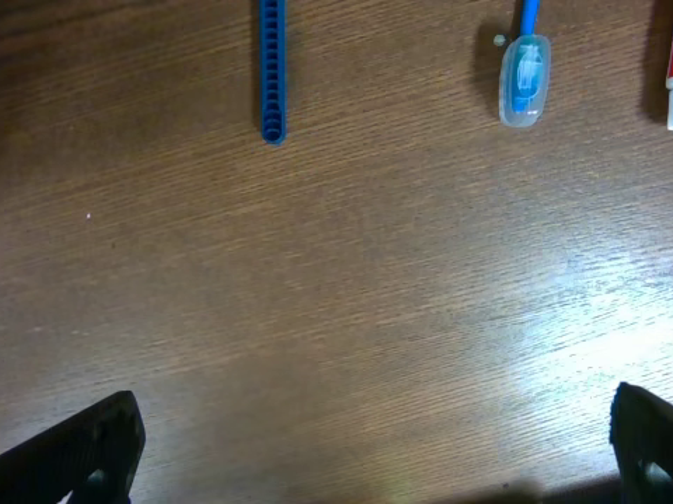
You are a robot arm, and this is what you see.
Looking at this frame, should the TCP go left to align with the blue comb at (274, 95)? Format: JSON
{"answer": true}
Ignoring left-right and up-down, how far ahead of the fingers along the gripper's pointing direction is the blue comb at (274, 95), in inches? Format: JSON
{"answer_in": 6.0}
